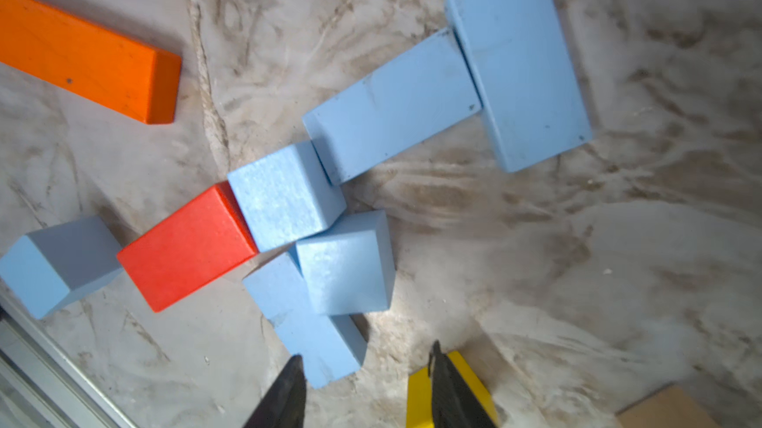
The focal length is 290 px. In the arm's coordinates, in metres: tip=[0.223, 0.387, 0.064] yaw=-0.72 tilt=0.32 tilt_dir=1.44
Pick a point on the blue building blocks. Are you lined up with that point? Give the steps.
Blue building blocks: at (282, 197)
Where the gripper would land: (389, 299)
Offset right in the image ~ -0.034 m
Offset up in the image ~ 0.050 m
Image right, in the arm's axes = (cos(yaw), sin(yaw)) = (cos(-0.72), sin(-0.72)) = (0.752, -0.659)
Image up, in the arm's axes = (-sin(yaw), cos(yaw)) = (0.659, 0.752)
Move = offset right * image right + offset up * image up = -0.034 * (0.752, -0.659) + 0.050 * (0.659, 0.752) = (0.007, 0.060) m
Target = tip + move = (0.223, 0.387) + (0.007, 0.060) = (0.230, 0.447) m
Length of the move = sqrt(0.007**2 + 0.060**2) = 0.060 m
Lined up (within 0.02 m)? 0.060 >= 0.02, so no
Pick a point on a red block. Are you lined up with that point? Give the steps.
Red block: at (182, 247)
Where the gripper would land: (389, 299)
Offset right in the image ~ -0.078 m
Offset up in the image ~ 0.030 m
Image right, in the arm's axes = (cos(yaw), sin(yaw)) = (cos(-0.72), sin(-0.72)) = (0.752, -0.659)
Image up, in the arm's axes = (-sin(yaw), cos(yaw)) = (0.659, 0.752)
Move = offset right * image right + offset up * image up = -0.078 * (0.752, -0.659) + 0.030 * (0.659, 0.752) = (-0.039, 0.074) m
Target = tip + move = (0.223, 0.387) + (-0.039, 0.074) = (0.184, 0.461) m
Length of the move = sqrt((-0.039)**2 + 0.074**2) = 0.084 m
Lined up (within 0.02 m)? 0.084 >= 0.02, so no
